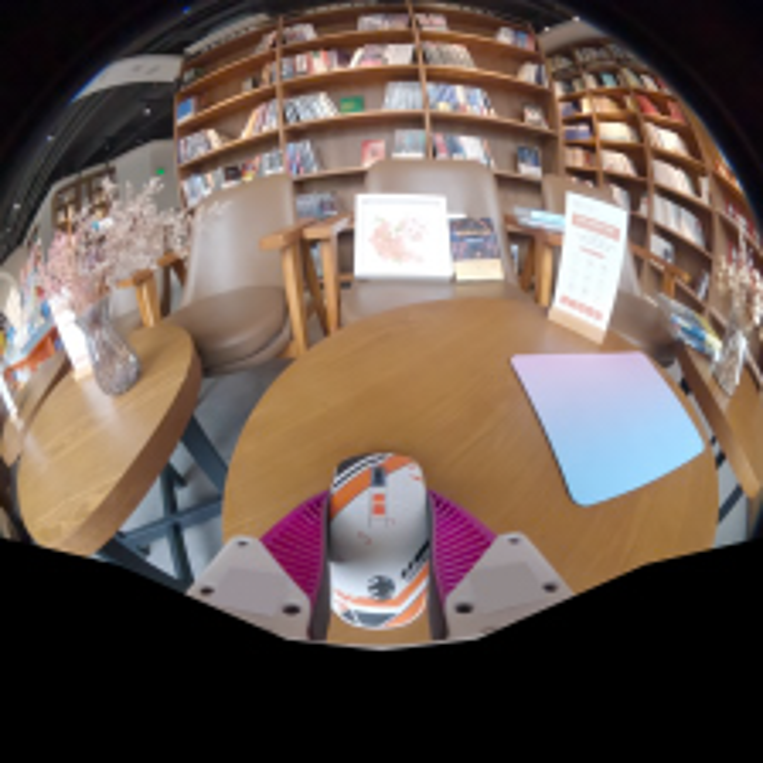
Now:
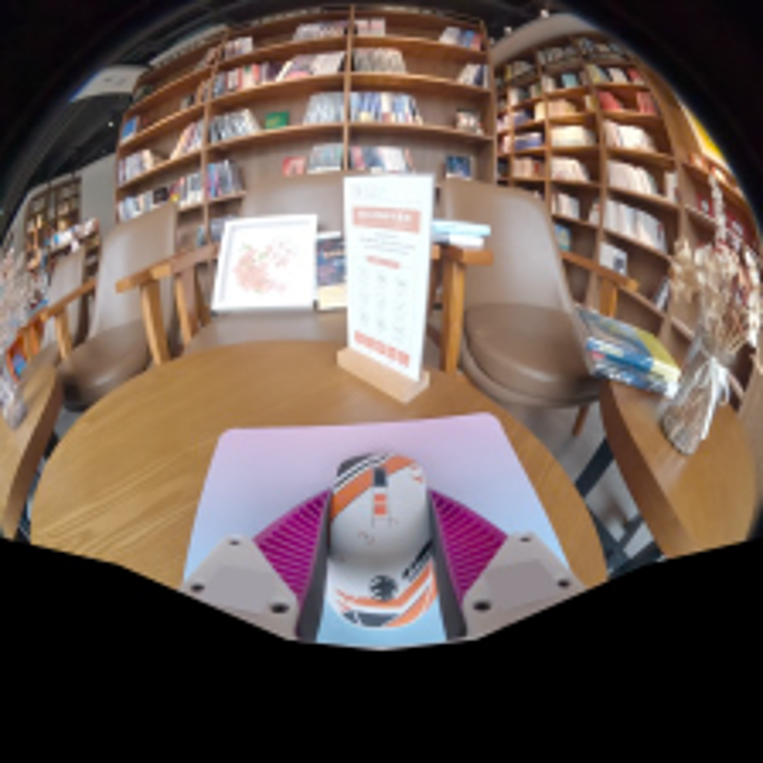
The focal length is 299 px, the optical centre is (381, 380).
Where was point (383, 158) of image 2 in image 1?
[463, 145]
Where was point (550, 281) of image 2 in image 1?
[624, 268]
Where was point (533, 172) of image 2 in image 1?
[584, 161]
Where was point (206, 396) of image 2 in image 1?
[465, 334]
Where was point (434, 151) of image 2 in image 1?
[504, 141]
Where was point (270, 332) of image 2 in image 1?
[426, 296]
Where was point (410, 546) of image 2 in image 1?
moved
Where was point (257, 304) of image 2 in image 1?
[397, 273]
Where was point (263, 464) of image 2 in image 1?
[554, 375]
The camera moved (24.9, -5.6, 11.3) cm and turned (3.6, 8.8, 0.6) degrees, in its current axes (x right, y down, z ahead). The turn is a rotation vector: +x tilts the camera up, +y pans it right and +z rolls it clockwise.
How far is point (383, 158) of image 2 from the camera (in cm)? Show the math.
In image 1: (463, 145)
Lens distortion: too large to triangulate
Depth ~ 130.6 cm
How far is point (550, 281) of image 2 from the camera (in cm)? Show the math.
In image 1: (624, 268)
Lens distortion: too large to triangulate
Depth ~ 87.6 cm
